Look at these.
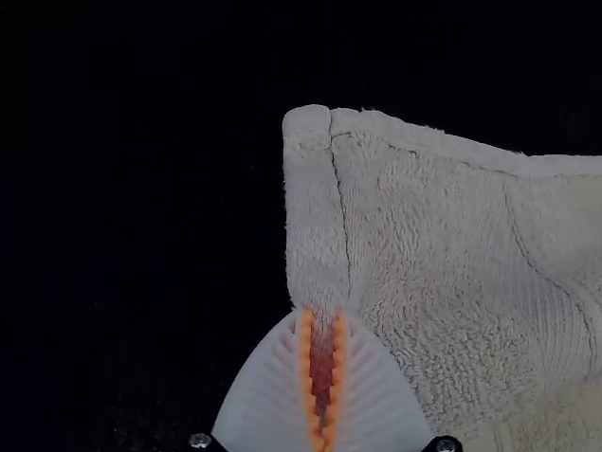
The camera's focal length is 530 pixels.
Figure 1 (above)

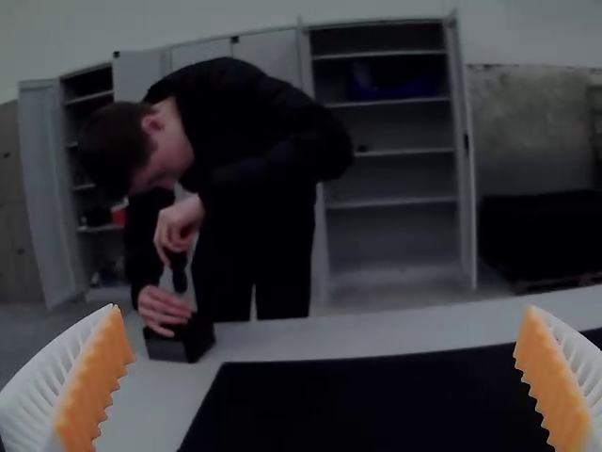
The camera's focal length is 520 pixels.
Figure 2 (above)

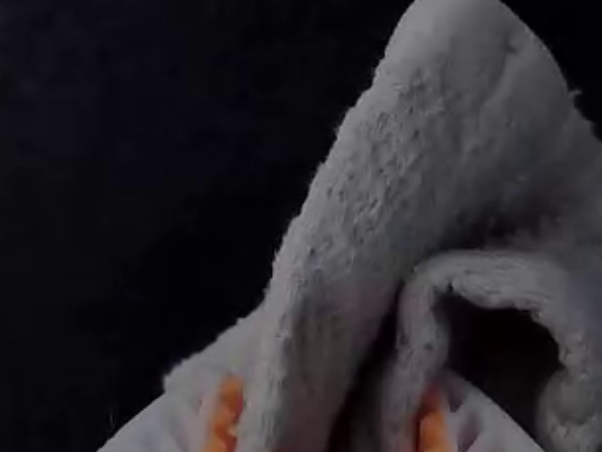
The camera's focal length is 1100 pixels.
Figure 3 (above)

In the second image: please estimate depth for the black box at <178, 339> 93.7cm
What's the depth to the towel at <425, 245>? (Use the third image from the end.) 16.1cm
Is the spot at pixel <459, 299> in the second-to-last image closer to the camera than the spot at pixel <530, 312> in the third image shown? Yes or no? No
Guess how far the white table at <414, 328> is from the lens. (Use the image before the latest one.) 104.4cm
